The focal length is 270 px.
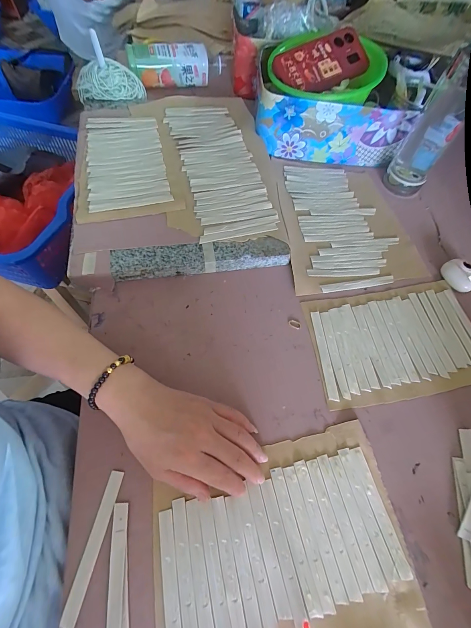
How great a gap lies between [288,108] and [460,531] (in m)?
0.603

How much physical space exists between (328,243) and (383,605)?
42.4 centimetres

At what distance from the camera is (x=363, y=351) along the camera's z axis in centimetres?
35.6

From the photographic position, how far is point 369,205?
18.87 inches

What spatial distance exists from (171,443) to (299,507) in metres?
0.149

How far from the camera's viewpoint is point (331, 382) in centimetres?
33.4

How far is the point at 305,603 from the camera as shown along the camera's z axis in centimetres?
24.1

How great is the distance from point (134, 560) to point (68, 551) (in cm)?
6.5

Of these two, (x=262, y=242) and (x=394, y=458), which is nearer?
(x=394, y=458)

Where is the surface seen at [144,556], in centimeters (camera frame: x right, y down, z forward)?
(-8.3, 22.3, 24.9)

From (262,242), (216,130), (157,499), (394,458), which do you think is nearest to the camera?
(157,499)

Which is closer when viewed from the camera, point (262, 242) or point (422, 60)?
point (262, 242)

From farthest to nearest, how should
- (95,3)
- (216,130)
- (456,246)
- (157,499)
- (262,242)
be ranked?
(95,3), (216,130), (456,246), (262,242), (157,499)

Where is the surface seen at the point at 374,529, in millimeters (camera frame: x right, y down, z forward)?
(139, 216, 268)

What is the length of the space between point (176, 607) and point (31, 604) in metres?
0.122

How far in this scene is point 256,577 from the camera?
9.75 inches

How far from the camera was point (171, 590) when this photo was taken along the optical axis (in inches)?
9.39

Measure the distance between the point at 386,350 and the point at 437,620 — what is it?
26.0cm

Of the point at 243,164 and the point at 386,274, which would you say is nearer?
the point at 386,274

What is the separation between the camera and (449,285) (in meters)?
0.407

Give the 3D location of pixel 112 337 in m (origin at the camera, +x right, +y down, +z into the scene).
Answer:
(-0.156, 0.031, 0.351)

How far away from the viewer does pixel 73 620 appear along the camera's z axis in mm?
228

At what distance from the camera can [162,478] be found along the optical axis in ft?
0.838
